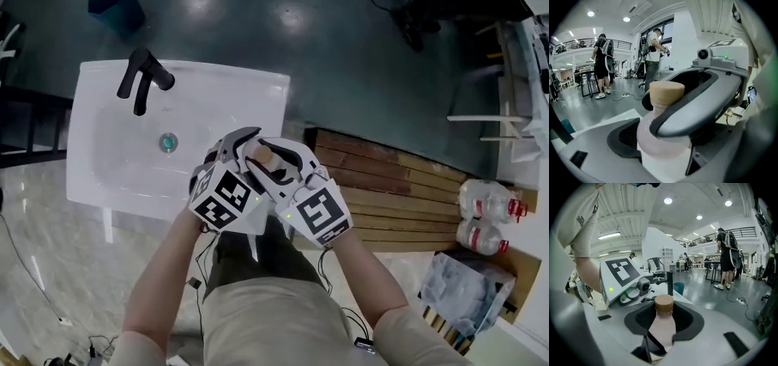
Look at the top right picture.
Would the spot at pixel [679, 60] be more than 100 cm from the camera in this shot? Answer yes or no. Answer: Yes
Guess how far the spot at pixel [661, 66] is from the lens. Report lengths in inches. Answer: Around 130 in
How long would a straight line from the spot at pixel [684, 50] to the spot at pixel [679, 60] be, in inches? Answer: Around 20 in
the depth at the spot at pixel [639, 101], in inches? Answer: Around 48 in
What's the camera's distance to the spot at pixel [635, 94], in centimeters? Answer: Around 158 cm
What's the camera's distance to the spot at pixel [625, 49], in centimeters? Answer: Around 387 cm
